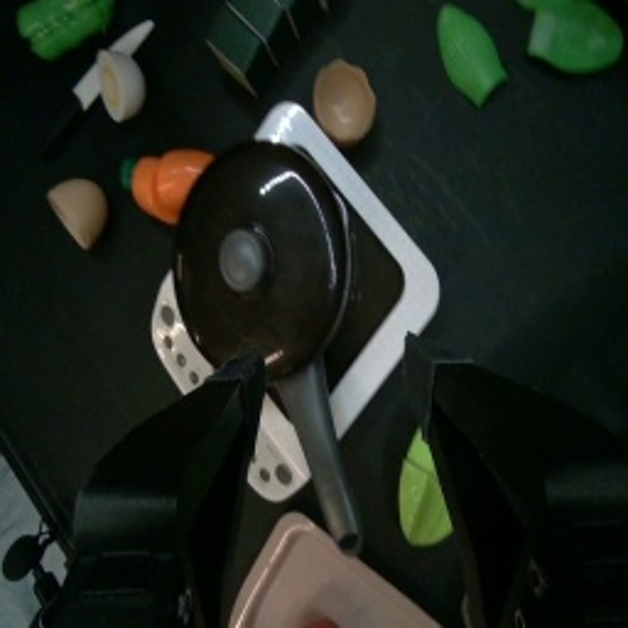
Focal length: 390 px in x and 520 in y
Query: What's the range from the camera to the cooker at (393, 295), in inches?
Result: Around 10.7 inches.
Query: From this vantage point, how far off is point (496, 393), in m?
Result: Around 0.096 metres.
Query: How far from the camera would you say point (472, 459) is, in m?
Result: Around 0.114 metres.
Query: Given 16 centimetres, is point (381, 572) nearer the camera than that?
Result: Nope.
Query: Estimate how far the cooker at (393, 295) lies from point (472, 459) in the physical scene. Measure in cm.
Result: Around 16.3 centimetres.
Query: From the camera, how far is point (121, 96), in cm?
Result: Around 32.2 centimetres.
